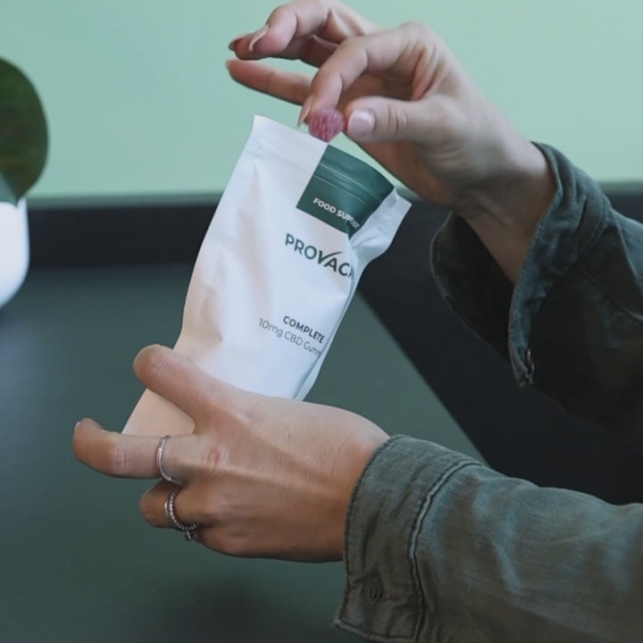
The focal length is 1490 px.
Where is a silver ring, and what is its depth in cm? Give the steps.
Position in the image: (175, 521)
Endpoints: (168, 496), (190, 539)
Size in the image = sqrt((190 - 168)^2 + (539 - 496)^2) = 48 px
Physical size ≈ 2.4 cm
Distance = focal length * physical size / size in the image = 1490 * 2.4 / 48 = 74.5 cm
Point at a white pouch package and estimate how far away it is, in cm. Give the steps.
Position in the image: (279, 269)
Endpoints: (185, 432), (340, 151)
Size in the image = sqrt((340 - 185)^2 + (432 - 151)^2) = 321 px
Physical size ≈ 15.6 cm
Distance = focal length * physical size / size in the image = 1490 * 15.6 / 321 = 72.4 cm
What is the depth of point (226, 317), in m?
0.712
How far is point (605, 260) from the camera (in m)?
0.865
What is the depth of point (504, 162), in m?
0.845
